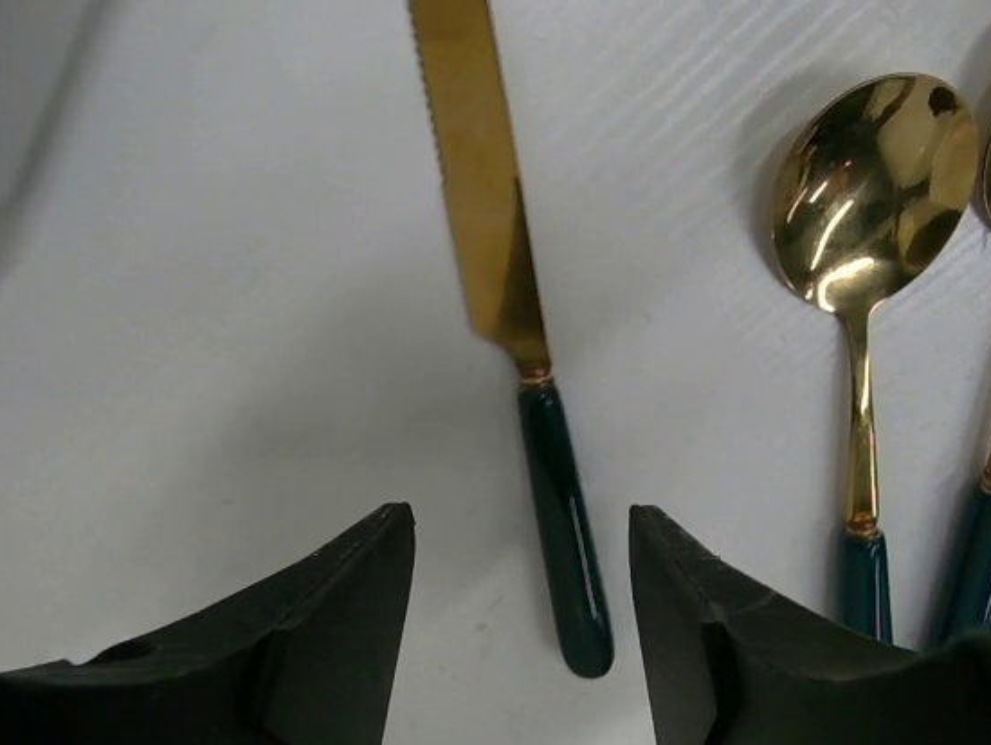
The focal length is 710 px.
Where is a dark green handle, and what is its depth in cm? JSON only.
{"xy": [561, 505], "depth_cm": 16.7}
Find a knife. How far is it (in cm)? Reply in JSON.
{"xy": [453, 27], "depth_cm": 12.9}
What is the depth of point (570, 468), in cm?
16.4
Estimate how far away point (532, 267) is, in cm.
14.8
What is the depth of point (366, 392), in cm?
15.8
